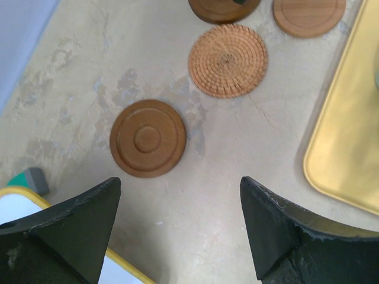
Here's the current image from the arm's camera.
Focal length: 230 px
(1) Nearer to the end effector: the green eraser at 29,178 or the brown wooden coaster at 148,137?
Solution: the brown wooden coaster
